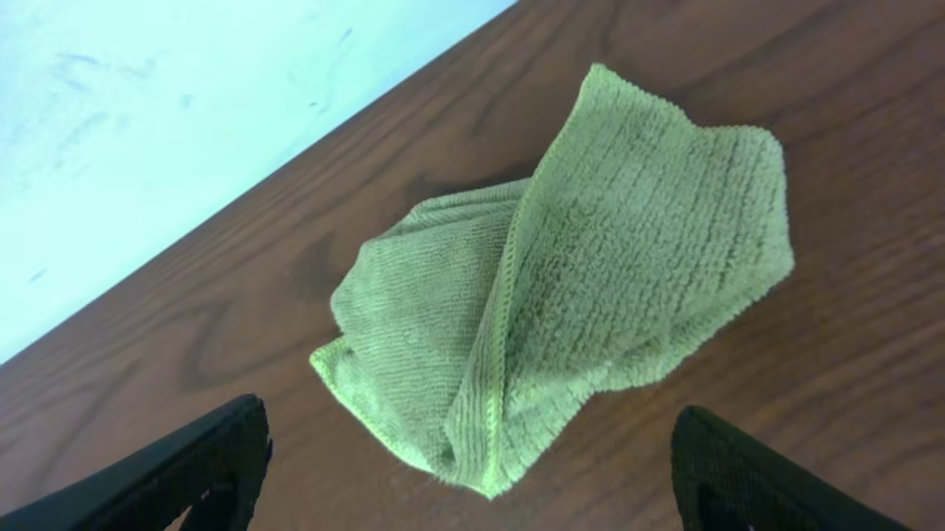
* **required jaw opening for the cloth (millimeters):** 94
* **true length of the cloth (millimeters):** 191
